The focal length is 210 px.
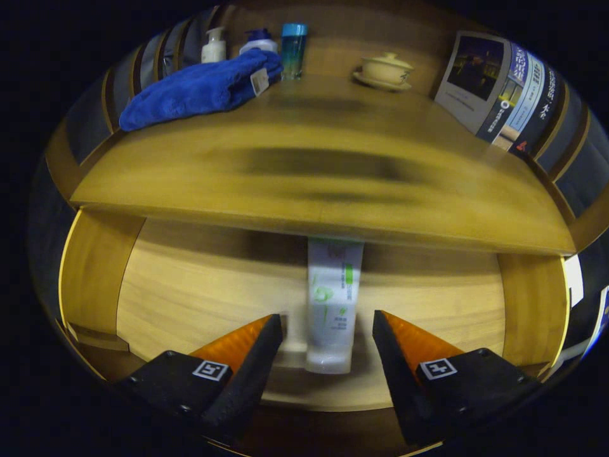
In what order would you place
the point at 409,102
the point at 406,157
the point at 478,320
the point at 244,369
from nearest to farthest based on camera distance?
the point at 244,369 < the point at 406,157 < the point at 478,320 < the point at 409,102

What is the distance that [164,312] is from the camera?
173 mm

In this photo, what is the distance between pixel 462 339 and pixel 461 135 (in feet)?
0.872

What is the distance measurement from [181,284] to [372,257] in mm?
215

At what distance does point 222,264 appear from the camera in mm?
207

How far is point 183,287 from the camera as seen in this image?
192mm

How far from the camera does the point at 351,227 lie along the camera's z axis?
0.285 ft

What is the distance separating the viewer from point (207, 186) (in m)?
0.099

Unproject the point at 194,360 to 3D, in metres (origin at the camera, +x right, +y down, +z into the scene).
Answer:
(-0.052, 0.066, 0.064)

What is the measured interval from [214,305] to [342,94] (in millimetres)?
309

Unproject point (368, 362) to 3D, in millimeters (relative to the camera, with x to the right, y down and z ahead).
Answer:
(56, 145, 149)

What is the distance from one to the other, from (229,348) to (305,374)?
0.102 meters

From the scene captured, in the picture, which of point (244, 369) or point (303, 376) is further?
point (303, 376)

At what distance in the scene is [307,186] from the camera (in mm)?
97

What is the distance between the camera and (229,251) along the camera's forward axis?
216 millimetres

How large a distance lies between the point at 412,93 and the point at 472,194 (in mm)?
321

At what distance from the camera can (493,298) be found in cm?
17.4

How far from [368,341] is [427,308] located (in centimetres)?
7.7

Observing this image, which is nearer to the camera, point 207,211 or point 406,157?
point 207,211

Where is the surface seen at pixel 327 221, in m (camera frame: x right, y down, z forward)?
(0.010, -0.003, 0.087)

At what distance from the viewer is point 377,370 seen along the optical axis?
143 millimetres

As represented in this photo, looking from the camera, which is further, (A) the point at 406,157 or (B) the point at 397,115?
(B) the point at 397,115

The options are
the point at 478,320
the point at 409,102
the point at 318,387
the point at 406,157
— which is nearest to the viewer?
the point at 406,157
